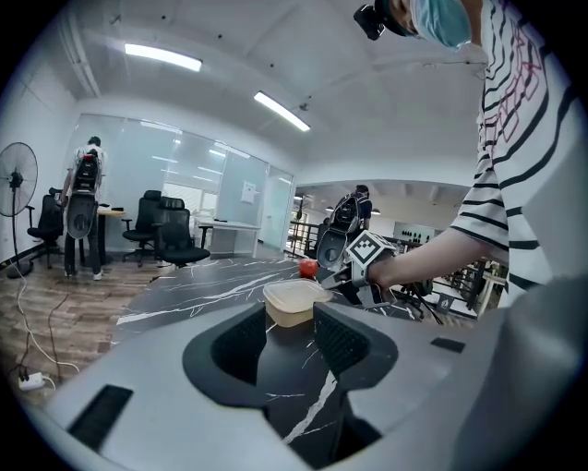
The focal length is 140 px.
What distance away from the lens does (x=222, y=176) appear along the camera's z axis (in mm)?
2704

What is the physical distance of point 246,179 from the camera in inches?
123.56

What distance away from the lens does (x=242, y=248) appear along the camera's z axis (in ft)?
10.920

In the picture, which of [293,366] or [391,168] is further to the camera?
[391,168]

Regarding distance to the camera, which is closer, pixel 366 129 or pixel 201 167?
pixel 201 167

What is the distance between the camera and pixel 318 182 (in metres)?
3.768

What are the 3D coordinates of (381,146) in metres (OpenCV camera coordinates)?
(1.960, -1.994, 2.520)

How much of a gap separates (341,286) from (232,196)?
3212mm

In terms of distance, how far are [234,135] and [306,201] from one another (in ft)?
11.020

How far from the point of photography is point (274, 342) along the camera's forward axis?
0.221 m

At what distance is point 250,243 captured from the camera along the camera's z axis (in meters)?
3.475

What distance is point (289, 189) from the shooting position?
4.192 m

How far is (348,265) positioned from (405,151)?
3.391 meters

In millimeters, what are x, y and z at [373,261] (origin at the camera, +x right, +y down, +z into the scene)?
(166, 55, 267)

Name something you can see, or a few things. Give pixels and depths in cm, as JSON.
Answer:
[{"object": "container", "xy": [295, 301], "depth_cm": 29.7}, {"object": "apple", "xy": [308, 268], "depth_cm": 56.6}]

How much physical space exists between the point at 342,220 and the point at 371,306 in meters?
1.524

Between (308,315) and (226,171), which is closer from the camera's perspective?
(308,315)

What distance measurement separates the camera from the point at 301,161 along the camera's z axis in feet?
13.822
